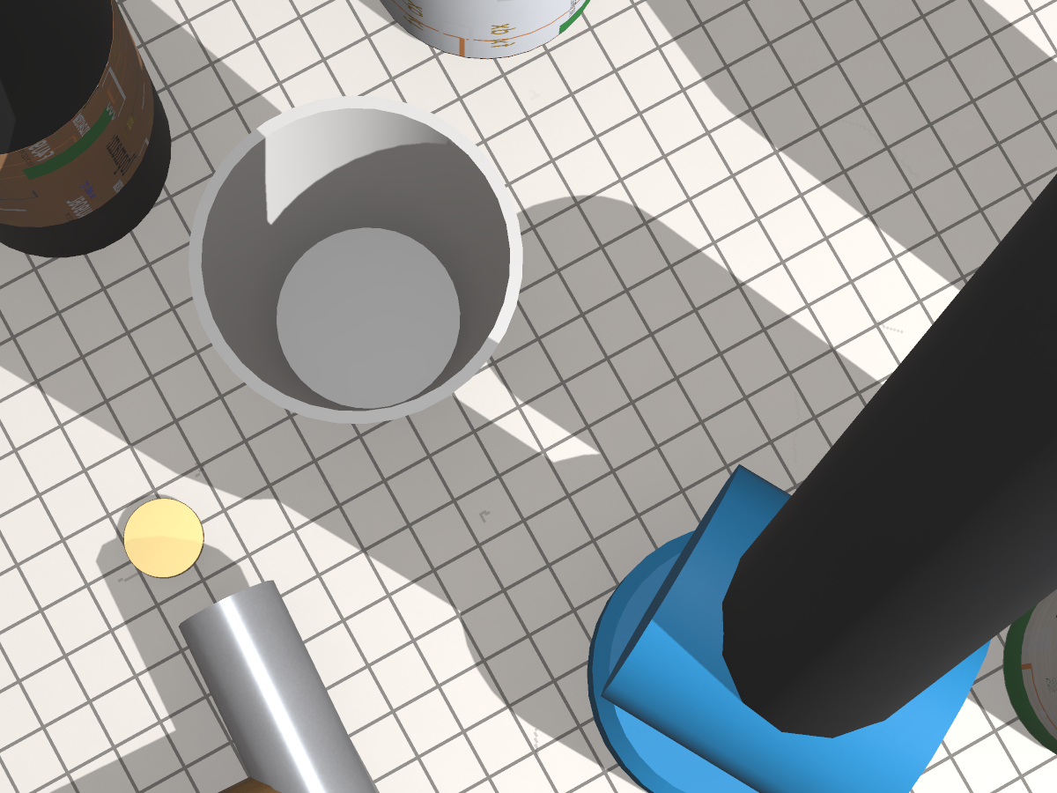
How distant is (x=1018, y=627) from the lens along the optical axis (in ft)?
2.137

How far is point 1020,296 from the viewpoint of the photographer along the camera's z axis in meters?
0.334

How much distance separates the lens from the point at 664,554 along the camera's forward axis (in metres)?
0.635

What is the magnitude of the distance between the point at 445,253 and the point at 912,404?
0.298 m

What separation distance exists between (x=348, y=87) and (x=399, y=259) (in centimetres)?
5.0

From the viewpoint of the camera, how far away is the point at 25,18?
0.519m

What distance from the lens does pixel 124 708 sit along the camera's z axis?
0.659 meters

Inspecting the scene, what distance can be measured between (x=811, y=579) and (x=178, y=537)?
10.37 inches

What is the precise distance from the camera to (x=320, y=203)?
2.131 feet

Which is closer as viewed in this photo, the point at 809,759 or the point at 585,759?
the point at 809,759

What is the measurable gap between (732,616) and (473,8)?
20.6 cm

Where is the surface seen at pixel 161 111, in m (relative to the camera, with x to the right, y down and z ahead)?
(-0.096, -0.075, 0.663)

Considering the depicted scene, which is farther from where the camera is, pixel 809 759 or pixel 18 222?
pixel 18 222

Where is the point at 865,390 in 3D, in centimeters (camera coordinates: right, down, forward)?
(9.0, -0.2, 67.6)

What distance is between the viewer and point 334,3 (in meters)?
0.687

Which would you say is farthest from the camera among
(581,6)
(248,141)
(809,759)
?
(581,6)

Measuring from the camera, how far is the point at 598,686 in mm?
631
